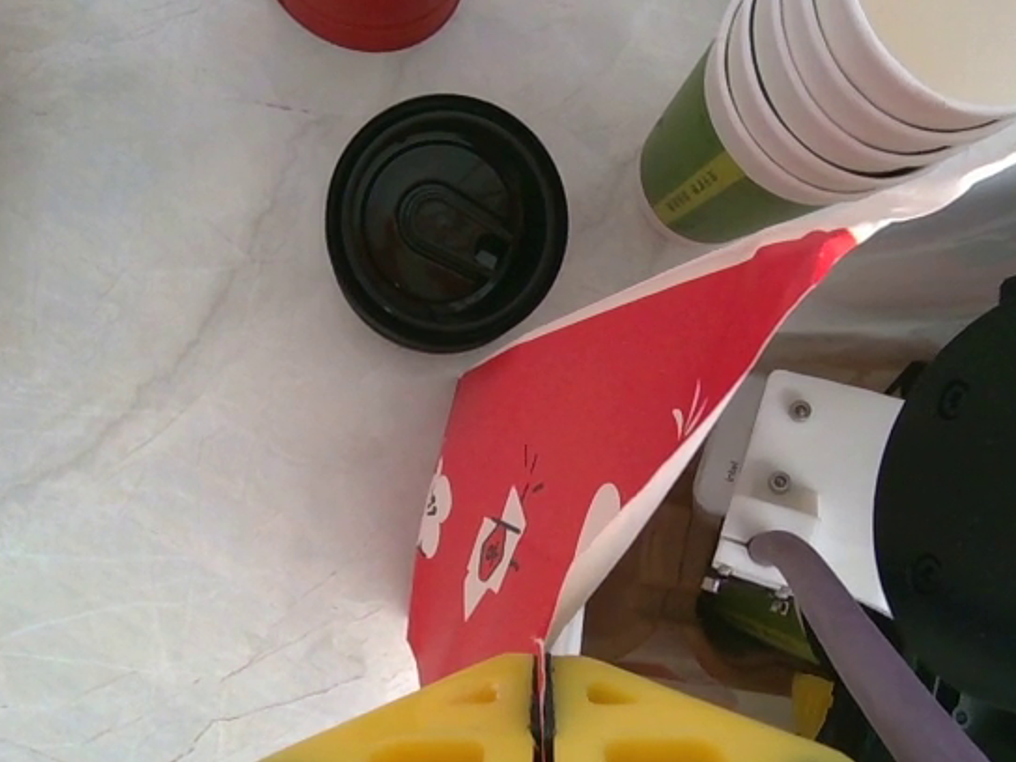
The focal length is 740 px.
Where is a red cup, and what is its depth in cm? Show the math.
Position in the image: (363, 8)
Edges: (284, 9), (454, 9)
Size in pixels = 454 - 284 = 170 px
Actual size ≈ 7.3 cm
Distance from the camera = focal length · actual size / size in pixels = 740 · 7.3 / 170 = 31.8 cm
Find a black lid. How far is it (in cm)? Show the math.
Position in the image: (445, 200)
Edges: (447, 96), (447, 352)
Size in pixels = 352 - 96 = 256 px
Actual size ≈ 9.3 cm
Distance from the camera = focal length · actual size / size in pixels = 740 · 9.3 / 256 = 26.9 cm
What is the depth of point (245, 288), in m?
0.307
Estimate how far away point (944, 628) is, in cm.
10.6
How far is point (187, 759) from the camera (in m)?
0.290
